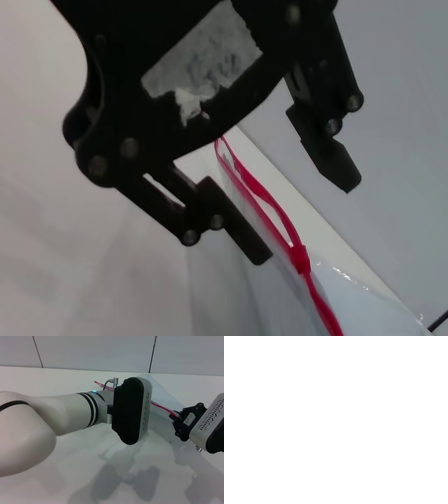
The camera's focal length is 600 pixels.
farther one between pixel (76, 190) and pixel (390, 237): Pixel (390, 237)
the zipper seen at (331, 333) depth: 40.8cm
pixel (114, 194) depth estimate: 41.0cm
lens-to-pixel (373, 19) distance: 45.3cm
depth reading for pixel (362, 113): 47.2cm
